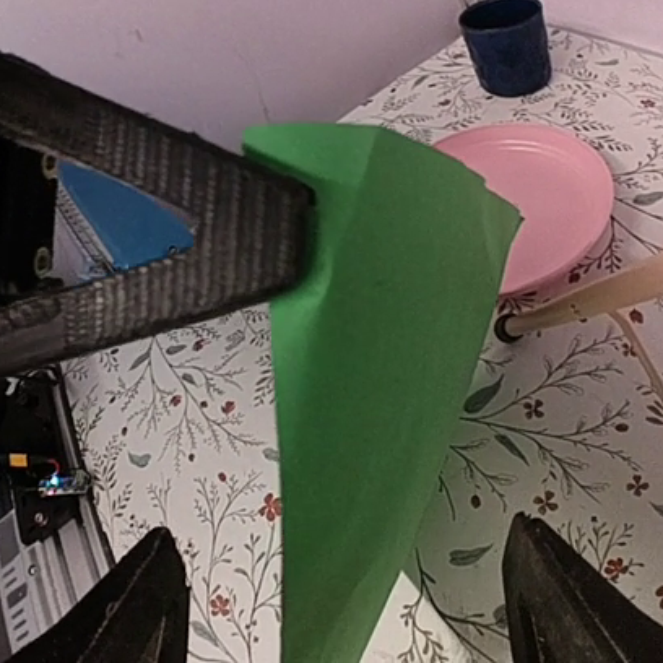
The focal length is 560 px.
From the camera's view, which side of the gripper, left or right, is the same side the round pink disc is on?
Right
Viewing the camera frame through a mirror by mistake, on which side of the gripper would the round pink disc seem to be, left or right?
Left
